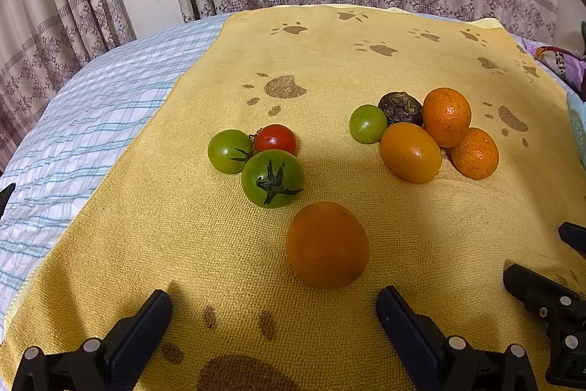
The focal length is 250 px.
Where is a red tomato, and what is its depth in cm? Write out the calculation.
Position in the image: (275, 136)
Endpoints: (255, 136), (296, 140)
Span in pixels = √((296 - 255)² + (140 - 136)²) = 41 px
Actual span ≈ 2.6 cm
Depth = focal length × actual span / span in pixels = 250 × 2.6 / 41 = 15.9 cm
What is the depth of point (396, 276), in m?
0.108
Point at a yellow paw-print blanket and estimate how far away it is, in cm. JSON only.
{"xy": [272, 376], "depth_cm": 8.2}
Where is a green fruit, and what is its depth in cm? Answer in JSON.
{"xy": [368, 123], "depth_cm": 15.5}
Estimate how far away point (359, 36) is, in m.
0.290
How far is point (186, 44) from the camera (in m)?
0.380
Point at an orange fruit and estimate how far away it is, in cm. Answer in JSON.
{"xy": [327, 246], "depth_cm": 9.6}
